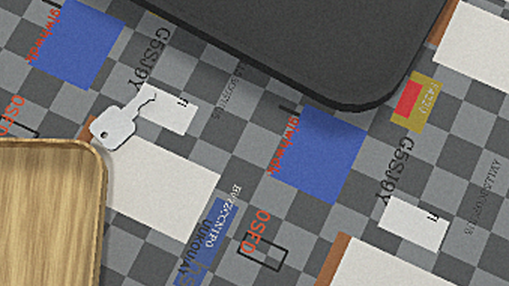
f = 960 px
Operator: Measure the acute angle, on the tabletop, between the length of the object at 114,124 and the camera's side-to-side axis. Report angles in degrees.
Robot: 45
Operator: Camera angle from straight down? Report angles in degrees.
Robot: 15
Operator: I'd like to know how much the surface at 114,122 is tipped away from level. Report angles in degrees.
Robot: 0
